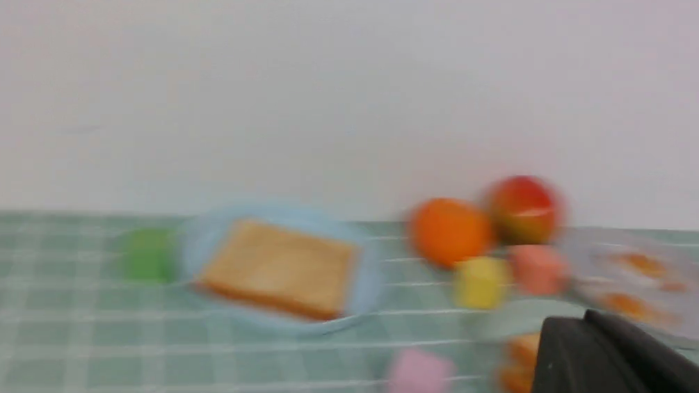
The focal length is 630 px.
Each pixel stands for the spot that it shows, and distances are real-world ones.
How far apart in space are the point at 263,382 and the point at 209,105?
0.257 m

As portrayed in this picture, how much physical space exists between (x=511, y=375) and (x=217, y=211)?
0.967ft

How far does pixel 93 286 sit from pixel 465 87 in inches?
14.87

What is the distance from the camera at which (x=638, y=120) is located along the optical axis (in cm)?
68.3

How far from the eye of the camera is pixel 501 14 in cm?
58.4

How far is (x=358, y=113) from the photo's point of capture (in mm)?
595

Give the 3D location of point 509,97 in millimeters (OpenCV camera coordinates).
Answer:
(158, -99, 628)

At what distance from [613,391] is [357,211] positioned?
561 mm

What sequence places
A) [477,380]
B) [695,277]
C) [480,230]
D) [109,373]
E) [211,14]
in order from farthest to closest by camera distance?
1. [695,277]
2. [480,230]
3. [211,14]
4. [477,380]
5. [109,373]

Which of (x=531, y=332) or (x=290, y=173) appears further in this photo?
(x=290, y=173)

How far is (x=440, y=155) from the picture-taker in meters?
0.641

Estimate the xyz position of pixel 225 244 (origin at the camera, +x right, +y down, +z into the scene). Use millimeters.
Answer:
(-103, 40, 517)

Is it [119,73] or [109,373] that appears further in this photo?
[119,73]

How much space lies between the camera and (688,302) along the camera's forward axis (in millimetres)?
625

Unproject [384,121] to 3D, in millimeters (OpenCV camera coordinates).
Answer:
(33, -72, 607)

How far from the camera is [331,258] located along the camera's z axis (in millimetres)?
530

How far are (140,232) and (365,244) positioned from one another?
0.199 metres

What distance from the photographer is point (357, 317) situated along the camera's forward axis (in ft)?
1.605

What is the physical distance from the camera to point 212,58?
535mm

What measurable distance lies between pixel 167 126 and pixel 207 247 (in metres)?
0.117

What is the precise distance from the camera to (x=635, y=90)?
2.173 ft

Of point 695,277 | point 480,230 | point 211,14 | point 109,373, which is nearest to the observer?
point 109,373

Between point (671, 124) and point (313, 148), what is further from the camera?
point (671, 124)
